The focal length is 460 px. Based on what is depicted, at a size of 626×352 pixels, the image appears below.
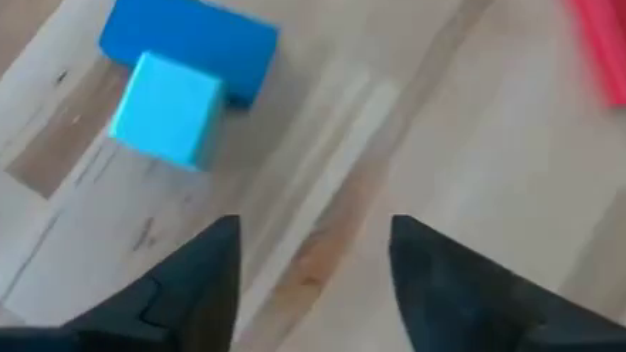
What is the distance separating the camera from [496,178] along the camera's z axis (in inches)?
7.47

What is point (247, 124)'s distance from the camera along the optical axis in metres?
0.18

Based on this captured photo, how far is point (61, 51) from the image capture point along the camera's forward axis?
0.558 ft

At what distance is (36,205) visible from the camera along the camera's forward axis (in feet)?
0.54

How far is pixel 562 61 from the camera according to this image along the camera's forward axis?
198 mm

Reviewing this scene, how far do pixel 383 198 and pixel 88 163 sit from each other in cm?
11.4

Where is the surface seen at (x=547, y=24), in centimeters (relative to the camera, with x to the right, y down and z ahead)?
(9.8, -6.4, 19.8)

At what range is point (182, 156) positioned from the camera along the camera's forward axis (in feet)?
0.47

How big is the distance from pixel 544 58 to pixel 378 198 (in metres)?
0.09

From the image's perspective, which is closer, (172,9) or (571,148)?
(172,9)

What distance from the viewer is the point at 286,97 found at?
7.11 inches

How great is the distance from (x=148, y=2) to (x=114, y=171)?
0.210 feet

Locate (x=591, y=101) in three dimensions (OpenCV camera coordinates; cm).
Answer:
(11.5, -3.1, 19.8)

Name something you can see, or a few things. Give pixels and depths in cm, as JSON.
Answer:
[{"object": "blue block", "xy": [192, 30], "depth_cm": 16.3}, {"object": "light teal cube", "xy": [166, 111], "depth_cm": 14.4}]

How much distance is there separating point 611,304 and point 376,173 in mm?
106

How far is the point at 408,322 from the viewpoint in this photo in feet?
0.32

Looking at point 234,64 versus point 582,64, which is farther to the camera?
point 582,64

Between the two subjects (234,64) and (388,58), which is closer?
(234,64)
